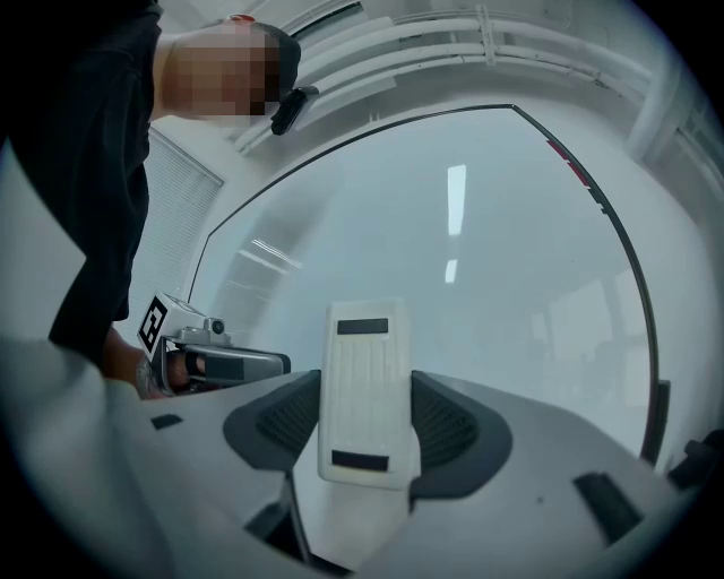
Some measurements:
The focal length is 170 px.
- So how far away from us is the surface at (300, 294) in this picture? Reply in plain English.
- It's roughly 10 inches from the lens.
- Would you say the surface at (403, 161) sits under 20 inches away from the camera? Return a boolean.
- True
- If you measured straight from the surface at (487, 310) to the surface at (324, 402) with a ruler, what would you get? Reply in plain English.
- About 7 inches, straight-line.
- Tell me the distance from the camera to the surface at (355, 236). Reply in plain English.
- That's 10 inches.
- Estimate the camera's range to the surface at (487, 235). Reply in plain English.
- Close to 7 inches.
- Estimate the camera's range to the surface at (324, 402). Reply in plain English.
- The camera is 3 inches from the surface at (324, 402).
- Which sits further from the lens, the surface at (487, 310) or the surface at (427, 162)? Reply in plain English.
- Looks like the surface at (427, 162).
